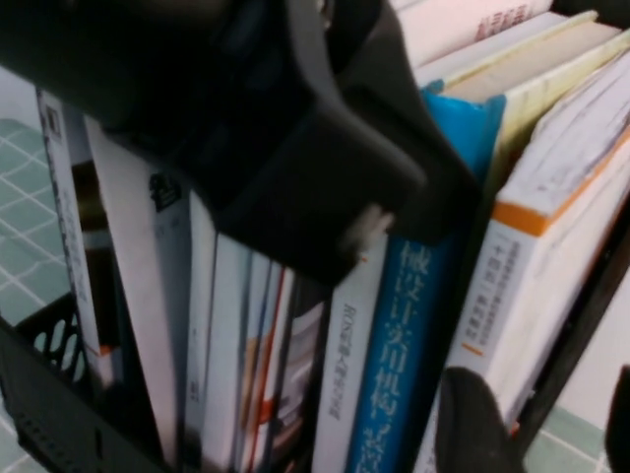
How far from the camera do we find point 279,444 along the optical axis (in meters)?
0.274

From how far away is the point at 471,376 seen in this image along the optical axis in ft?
0.353

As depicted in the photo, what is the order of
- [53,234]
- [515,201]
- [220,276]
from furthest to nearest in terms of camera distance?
[53,234], [220,276], [515,201]

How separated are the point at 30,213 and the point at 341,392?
0.418 m

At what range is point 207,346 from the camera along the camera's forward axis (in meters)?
0.241

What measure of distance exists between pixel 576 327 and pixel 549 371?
3.2 centimetres

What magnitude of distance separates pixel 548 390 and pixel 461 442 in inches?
11.37

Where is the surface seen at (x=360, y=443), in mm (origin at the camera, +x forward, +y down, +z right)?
(259, 87, 23)

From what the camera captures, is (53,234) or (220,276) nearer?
(220,276)

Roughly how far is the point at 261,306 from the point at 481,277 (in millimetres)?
80

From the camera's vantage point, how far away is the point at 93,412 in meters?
0.278

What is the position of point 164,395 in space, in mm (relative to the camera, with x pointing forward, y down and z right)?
(269, 68, -64)

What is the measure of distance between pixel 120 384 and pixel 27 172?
40.3 centimetres

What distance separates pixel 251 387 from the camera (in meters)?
0.241

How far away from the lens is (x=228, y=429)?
25.3 centimetres

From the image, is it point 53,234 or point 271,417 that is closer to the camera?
point 271,417

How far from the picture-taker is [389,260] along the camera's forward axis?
20.8 centimetres

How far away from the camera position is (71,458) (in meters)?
0.320

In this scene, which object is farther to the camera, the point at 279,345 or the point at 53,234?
the point at 53,234

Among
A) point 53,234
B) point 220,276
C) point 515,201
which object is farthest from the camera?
point 53,234

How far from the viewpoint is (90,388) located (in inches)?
11.66

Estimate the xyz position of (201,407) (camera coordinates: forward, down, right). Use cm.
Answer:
(26.3, 7.2, -4.7)

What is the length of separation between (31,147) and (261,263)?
0.539 m
